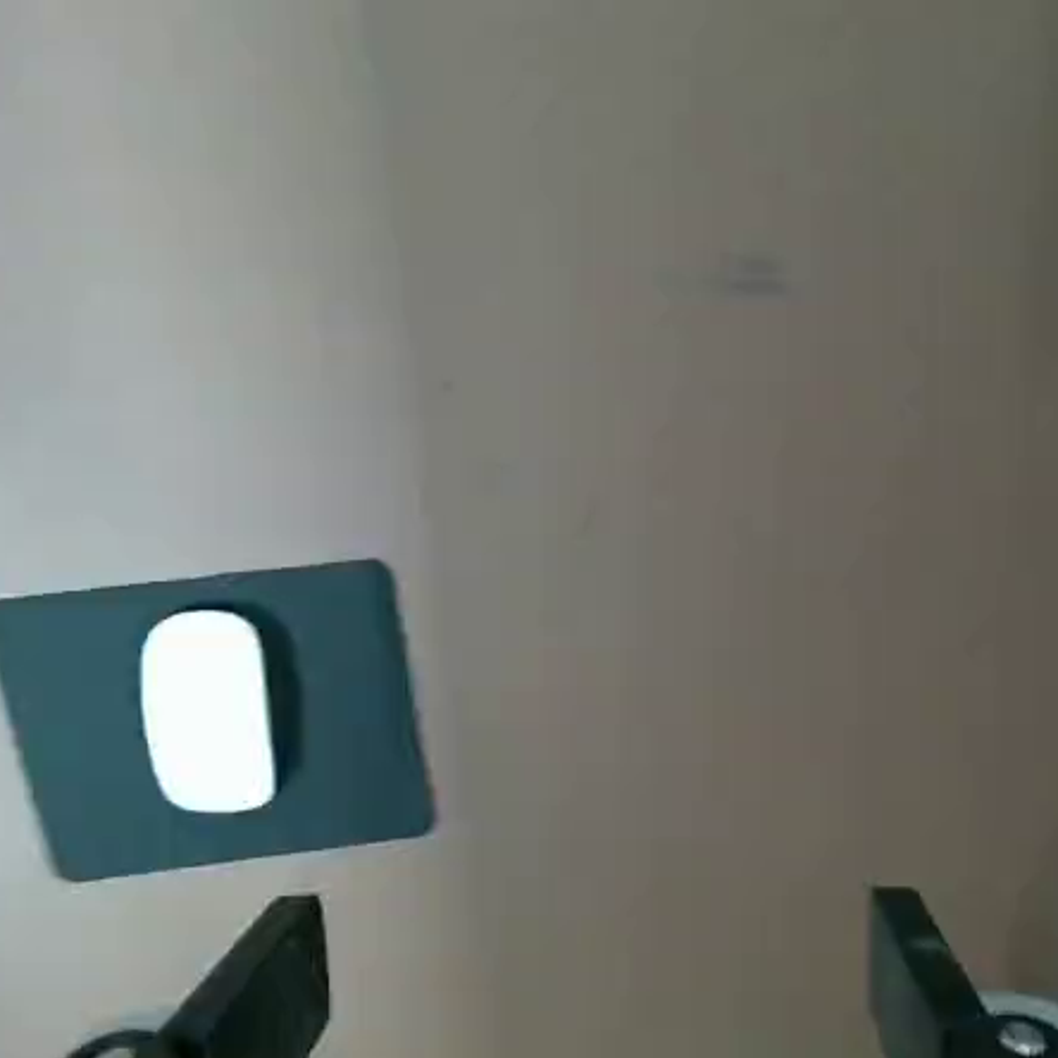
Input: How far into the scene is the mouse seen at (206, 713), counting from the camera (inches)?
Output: 18.8
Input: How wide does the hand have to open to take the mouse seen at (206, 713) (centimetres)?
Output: 6.3
